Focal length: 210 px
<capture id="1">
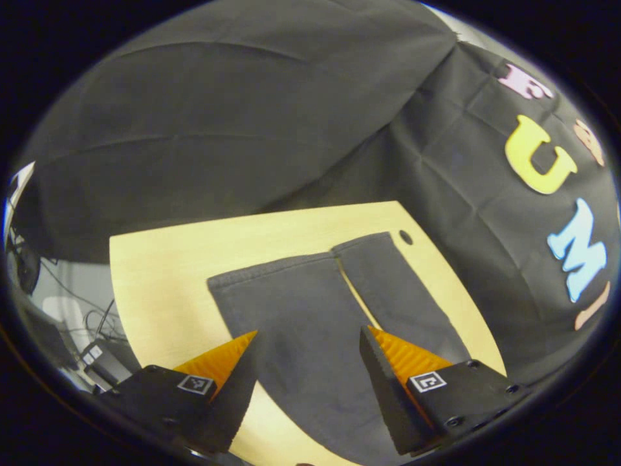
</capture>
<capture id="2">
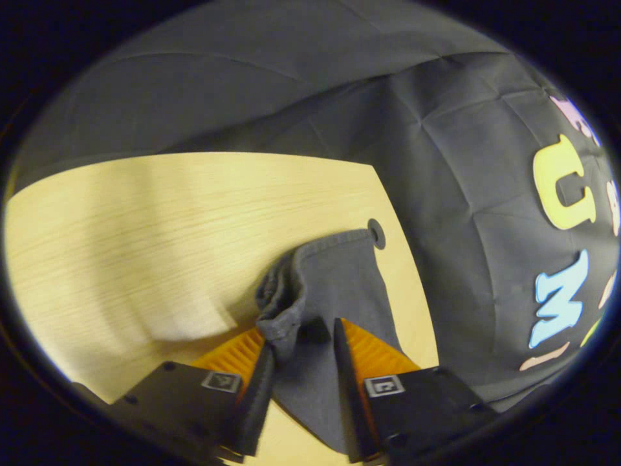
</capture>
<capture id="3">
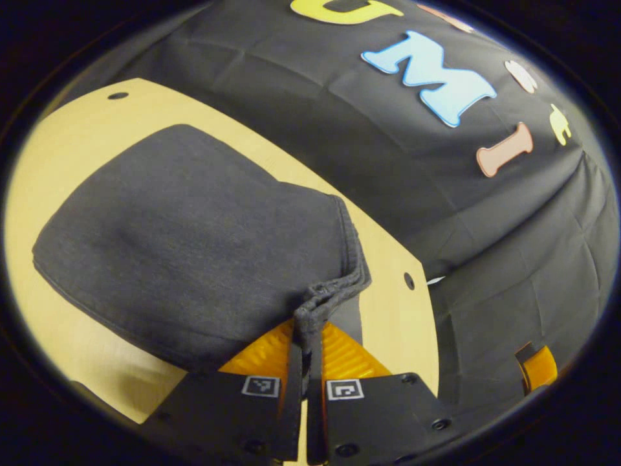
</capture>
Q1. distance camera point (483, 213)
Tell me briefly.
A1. Around 0.553 m.

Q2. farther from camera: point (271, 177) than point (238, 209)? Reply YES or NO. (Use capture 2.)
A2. YES.

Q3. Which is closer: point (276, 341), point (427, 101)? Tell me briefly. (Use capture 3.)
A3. Point (276, 341), it seems.

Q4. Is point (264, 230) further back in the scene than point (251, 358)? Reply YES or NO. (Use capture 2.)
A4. YES.

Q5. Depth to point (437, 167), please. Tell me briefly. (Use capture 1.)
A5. Depth: 0.634 m.

